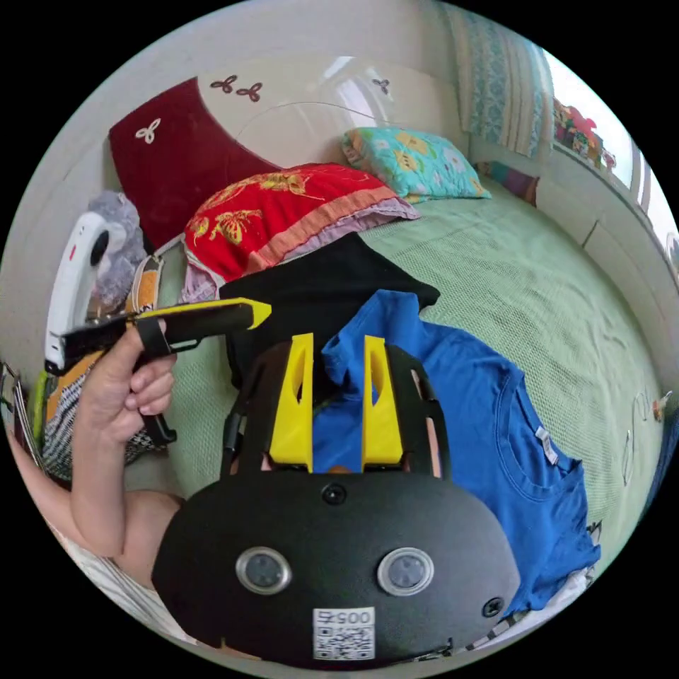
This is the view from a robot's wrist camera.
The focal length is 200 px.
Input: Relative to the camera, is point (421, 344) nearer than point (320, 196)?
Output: yes
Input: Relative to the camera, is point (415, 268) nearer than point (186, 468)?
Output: no
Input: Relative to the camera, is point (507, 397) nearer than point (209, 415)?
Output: yes
